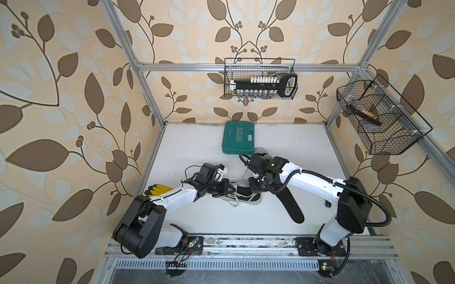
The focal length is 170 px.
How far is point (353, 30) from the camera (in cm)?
81.1
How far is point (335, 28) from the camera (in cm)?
80.3
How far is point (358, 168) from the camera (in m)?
0.981
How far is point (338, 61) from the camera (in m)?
0.922
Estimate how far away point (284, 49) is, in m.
0.873
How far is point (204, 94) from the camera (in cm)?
107.6
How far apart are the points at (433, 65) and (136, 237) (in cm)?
107.1
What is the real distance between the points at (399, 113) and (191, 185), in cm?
85.7
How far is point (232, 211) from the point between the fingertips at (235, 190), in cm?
10.7
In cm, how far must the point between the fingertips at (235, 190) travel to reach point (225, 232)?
19.1
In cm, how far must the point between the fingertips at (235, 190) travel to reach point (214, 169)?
19.6
